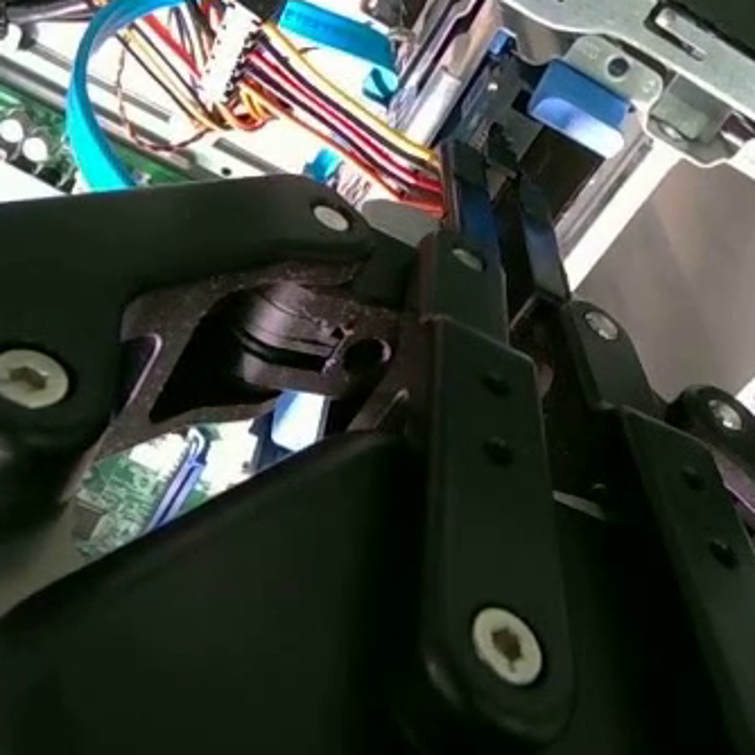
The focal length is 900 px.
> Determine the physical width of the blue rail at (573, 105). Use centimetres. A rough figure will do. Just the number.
1
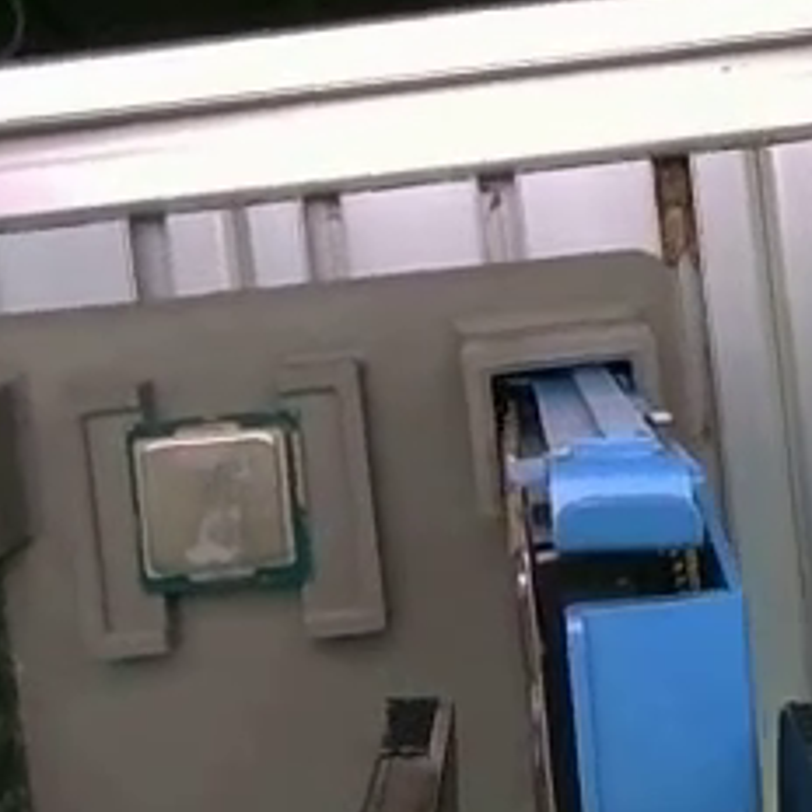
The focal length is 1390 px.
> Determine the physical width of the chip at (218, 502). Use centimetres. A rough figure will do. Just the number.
4
